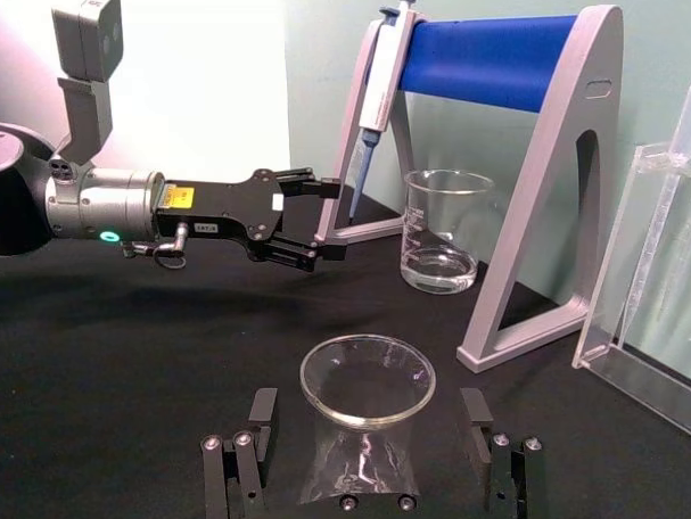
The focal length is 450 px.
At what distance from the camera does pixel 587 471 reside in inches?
11.17

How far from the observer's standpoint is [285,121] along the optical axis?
102.3 cm

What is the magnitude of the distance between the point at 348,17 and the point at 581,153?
511mm

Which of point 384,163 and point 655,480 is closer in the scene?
point 655,480

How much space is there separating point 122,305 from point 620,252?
1.487 ft

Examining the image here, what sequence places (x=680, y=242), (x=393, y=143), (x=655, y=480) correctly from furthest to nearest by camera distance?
(x=393, y=143), (x=680, y=242), (x=655, y=480)

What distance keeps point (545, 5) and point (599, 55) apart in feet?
0.53

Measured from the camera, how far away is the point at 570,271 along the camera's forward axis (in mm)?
456

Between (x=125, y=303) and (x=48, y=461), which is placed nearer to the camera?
(x=48, y=461)

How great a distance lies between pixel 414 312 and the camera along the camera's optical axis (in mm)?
453

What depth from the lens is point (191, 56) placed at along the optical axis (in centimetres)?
89.4

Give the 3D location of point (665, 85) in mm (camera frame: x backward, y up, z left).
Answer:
(-344, 135, -249)

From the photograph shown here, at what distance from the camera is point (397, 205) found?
0.71 meters

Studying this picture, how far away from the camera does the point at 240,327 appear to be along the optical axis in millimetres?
422

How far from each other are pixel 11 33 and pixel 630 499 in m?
1.09

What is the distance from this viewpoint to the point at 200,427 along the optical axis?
31.3cm

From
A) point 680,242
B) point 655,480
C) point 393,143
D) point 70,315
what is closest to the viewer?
point 655,480

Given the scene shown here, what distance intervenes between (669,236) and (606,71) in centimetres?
14.1

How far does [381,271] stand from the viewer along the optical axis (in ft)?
1.75

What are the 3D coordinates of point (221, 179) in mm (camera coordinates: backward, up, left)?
(-1025, 184, 284)

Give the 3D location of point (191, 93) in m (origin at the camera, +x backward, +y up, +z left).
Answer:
(-0.924, 0.343, 0.318)

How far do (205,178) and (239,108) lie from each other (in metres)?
0.17

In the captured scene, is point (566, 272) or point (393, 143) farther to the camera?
point (393, 143)
